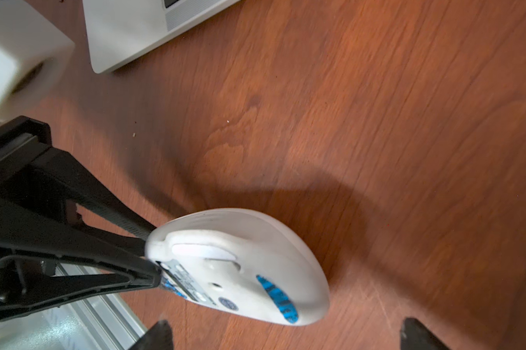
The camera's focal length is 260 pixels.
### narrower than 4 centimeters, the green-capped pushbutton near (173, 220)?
I don't see the green-capped pushbutton anywhere in the frame.

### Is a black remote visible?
Nope

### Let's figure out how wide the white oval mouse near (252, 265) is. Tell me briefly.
Around 5.4 centimeters across.

